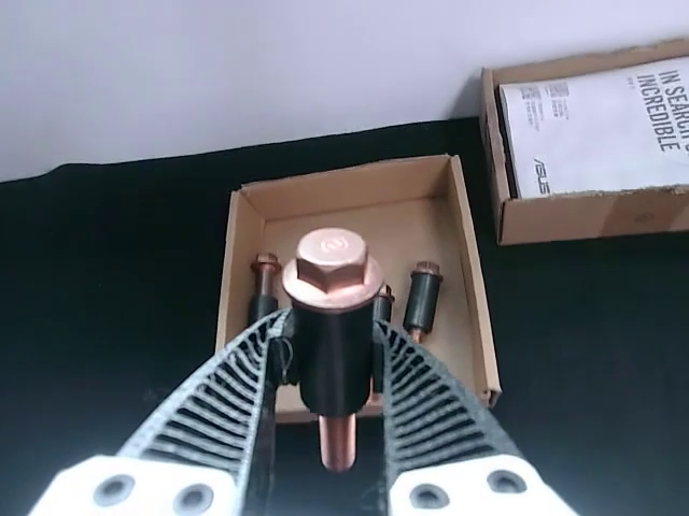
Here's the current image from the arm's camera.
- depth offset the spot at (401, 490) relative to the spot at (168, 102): -30.0 centimetres
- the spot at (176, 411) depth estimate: 9.4 centimetres
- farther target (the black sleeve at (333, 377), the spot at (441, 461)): the black sleeve at (333, 377)
